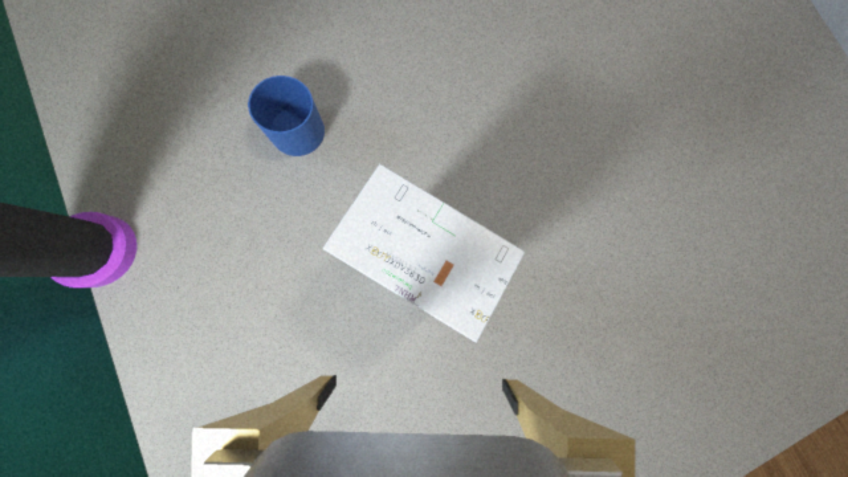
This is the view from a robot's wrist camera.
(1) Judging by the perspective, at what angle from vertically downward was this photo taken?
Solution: 10°.
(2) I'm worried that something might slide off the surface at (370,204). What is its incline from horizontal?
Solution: 0°.
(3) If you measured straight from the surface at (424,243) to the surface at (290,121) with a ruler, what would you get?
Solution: 35 centimetres.
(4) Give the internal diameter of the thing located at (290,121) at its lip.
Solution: 7 centimetres.
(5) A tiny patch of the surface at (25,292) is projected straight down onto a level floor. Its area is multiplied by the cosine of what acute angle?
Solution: 90°.
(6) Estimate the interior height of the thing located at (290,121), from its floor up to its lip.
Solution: 6 centimetres.
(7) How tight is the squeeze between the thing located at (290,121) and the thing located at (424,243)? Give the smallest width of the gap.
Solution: 15 centimetres.
